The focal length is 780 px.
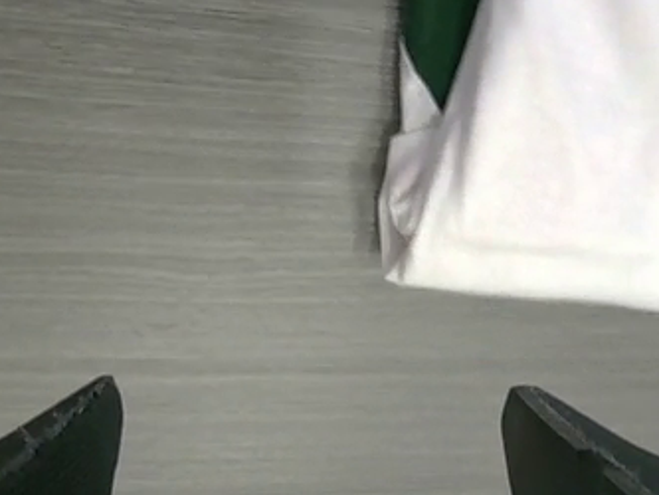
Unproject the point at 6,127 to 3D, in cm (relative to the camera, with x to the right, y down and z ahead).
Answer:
(-11.9, -4.4, 29.1)

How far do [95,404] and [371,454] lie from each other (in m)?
0.252

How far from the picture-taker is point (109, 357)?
324 millimetres

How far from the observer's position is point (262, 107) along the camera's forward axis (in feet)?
1.010

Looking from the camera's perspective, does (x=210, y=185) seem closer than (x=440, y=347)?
Yes

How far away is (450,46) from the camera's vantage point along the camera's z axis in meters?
0.299

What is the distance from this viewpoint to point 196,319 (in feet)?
1.073

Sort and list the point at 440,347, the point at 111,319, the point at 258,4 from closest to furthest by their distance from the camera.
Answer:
the point at 258,4 → the point at 111,319 → the point at 440,347

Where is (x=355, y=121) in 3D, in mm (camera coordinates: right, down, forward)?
(10, -50, 317)

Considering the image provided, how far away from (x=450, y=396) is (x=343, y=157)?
126 millimetres

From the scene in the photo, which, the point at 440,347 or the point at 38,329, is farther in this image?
the point at 440,347

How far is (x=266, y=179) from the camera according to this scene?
1.037 feet

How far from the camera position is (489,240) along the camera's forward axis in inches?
11.73

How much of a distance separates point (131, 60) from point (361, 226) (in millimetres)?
112

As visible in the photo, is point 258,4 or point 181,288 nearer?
point 258,4

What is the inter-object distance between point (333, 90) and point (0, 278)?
0.493 ft

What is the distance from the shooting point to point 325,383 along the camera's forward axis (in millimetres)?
348

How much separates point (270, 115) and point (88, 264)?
9.3 cm

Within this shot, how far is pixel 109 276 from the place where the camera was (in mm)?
314

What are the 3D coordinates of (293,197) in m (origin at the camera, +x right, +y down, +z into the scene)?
(-0.015, -0.020, 0.321)

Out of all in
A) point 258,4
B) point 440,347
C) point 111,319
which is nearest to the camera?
point 258,4

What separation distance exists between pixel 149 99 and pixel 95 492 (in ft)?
0.651

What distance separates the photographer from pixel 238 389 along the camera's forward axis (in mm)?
340
